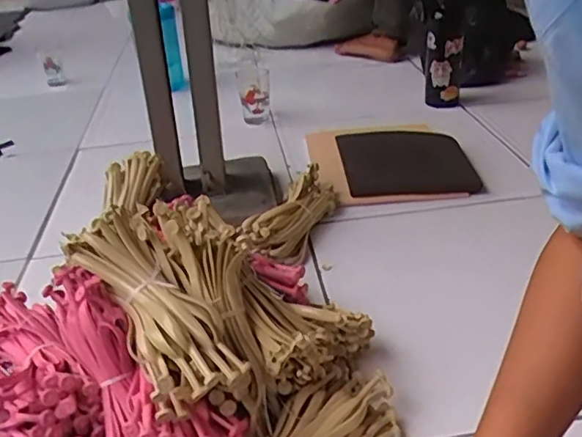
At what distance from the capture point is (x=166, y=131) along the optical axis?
2.667 ft

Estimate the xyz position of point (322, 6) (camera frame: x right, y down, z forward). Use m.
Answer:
(0.081, -0.541, 1.495)

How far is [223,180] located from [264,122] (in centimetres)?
40.7

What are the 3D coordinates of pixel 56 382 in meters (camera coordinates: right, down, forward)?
(-0.188, 0.132, 0.472)

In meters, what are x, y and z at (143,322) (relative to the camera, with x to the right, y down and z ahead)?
(-0.120, 0.085, 0.476)

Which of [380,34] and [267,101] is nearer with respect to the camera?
[267,101]

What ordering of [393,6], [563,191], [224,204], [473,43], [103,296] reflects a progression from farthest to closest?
[393,6]
[473,43]
[224,204]
[103,296]
[563,191]

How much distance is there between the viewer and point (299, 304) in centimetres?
56.6

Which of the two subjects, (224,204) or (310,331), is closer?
(310,331)

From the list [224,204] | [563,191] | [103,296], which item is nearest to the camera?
[563,191]

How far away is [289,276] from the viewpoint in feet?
1.942

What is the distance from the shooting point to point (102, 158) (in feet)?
3.922

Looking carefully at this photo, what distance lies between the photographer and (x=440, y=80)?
115.2 centimetres

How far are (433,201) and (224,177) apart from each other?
318mm

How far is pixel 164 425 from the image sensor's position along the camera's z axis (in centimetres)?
44.5

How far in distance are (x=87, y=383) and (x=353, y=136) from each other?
688 mm

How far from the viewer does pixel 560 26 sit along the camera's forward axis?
9.59 inches

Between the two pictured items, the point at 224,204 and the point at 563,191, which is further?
the point at 224,204

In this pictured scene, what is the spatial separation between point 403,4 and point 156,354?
1217 mm

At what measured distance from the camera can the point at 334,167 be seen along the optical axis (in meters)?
1.022

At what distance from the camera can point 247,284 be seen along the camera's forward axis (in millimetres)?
555

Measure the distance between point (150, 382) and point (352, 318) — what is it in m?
0.211

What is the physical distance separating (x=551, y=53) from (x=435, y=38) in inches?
36.12
